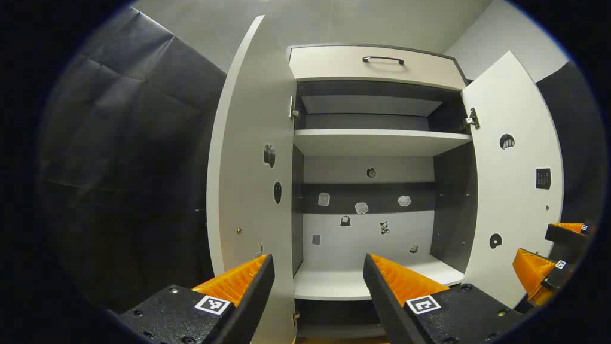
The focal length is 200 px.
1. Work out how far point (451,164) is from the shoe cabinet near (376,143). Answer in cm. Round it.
28 centimeters.
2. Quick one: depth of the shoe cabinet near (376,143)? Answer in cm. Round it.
46 centimeters.
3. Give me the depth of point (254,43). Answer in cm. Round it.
22 centimeters.
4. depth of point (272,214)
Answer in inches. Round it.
12 inches.
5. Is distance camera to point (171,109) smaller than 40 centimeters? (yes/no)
No.
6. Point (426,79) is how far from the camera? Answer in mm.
401 millimeters.
